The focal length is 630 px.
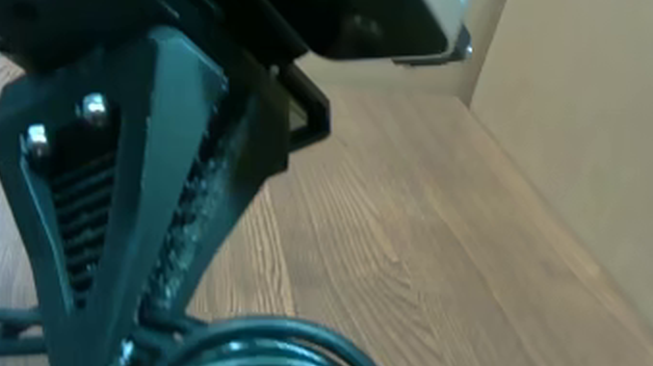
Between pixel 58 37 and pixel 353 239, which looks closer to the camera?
pixel 58 37

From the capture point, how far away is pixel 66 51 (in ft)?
0.530

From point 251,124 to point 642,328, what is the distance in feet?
2.010

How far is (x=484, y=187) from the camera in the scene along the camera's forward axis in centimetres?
83.4

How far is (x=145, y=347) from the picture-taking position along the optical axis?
13.4cm

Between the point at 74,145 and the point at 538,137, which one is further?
the point at 538,137

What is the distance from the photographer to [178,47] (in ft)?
0.481

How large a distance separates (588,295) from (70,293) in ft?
2.093

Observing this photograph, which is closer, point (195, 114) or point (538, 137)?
point (195, 114)

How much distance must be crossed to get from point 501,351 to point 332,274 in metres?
0.179

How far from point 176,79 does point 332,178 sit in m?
0.640

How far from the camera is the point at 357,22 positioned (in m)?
0.149

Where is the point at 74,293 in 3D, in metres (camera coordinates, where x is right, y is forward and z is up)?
(-0.056, 0.144, -0.025)

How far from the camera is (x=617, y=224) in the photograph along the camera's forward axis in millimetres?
700

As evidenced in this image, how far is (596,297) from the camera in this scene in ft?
2.190

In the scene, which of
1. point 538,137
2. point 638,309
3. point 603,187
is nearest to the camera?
point 638,309

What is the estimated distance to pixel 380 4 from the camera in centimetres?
14.1

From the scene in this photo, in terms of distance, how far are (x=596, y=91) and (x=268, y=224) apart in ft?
1.423

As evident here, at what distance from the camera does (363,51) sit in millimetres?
158

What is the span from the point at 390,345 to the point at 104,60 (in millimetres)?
453

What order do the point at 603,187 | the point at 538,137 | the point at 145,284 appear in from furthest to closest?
the point at 538,137
the point at 603,187
the point at 145,284

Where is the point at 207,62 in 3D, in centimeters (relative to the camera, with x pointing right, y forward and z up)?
(-2.8, 15.2, 2.9)

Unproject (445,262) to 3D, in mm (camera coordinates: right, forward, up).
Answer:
(132, 677, -87)
